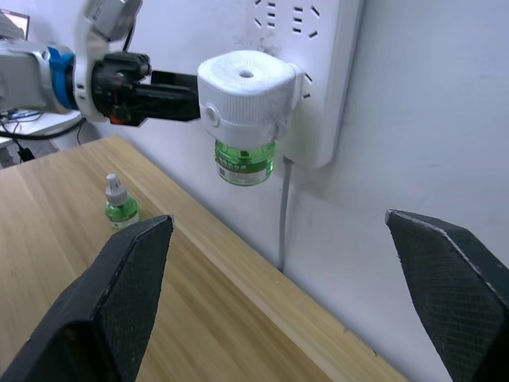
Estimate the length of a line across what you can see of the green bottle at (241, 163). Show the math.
Actual size ≈ 4.1 cm
Endpoints: (216, 162), (273, 165)
Apparent size = √((273 − 216)² + (165 − 162)²) = 57 px
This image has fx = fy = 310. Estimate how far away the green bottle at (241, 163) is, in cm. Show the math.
Distance = focal length × actual size ÷ apparent size = 310 × 4.1 ÷ 57 = 22.3 cm
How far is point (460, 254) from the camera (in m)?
0.07
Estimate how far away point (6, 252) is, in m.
0.39
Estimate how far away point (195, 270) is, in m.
0.38
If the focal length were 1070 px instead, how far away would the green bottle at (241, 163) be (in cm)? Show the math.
Distance = focal length × actual size ÷ apparent size = 1070 × 4.1 ÷ 57 = 77.0 cm
